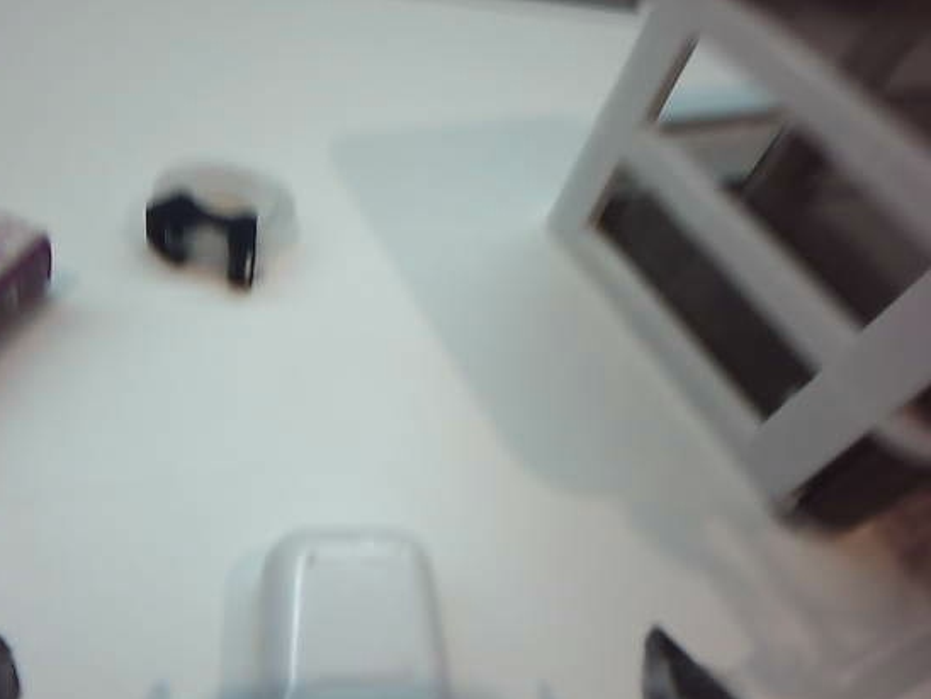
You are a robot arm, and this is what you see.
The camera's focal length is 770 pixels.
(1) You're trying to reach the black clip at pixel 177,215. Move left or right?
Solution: Going by the photo, left.
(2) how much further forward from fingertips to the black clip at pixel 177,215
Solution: 17.9 centimeters or so.
